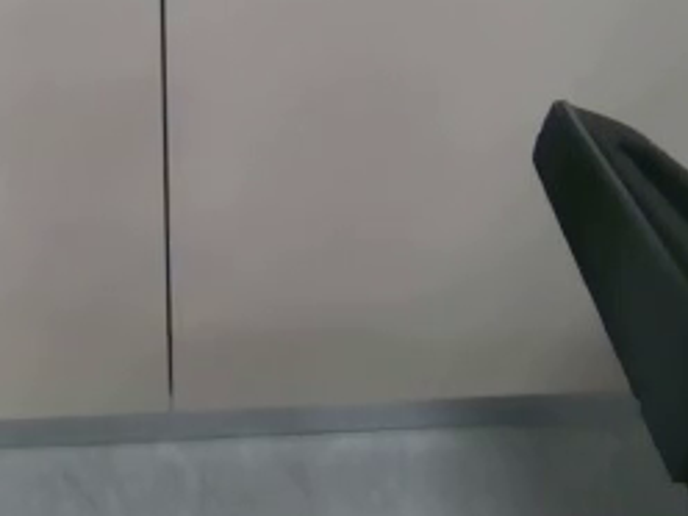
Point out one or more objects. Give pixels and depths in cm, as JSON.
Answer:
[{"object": "double cabinet doors", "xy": [423, 31], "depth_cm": 55.9}]

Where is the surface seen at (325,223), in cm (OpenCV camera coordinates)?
(-1.5, -2.5, 65.2)

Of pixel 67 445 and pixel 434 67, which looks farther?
pixel 67 445

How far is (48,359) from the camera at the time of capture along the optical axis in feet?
2.27

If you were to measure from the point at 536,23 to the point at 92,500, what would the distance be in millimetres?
543

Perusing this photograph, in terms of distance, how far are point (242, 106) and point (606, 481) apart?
0.54 meters

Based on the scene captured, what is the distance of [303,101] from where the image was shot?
0.57 meters

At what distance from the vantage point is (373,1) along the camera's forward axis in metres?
0.54

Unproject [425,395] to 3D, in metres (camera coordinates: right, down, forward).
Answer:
(0.063, 0.115, 0.810)

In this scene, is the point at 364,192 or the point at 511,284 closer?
the point at 364,192

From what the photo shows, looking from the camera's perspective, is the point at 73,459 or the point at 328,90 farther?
the point at 73,459

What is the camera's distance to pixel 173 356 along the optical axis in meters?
0.72

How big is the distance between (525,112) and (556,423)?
0.41 meters

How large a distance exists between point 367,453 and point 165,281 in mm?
313

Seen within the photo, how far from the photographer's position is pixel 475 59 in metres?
0.58

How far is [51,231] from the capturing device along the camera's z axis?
1.981ft

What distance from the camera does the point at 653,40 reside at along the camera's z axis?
0.60 meters

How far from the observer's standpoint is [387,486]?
2.833ft
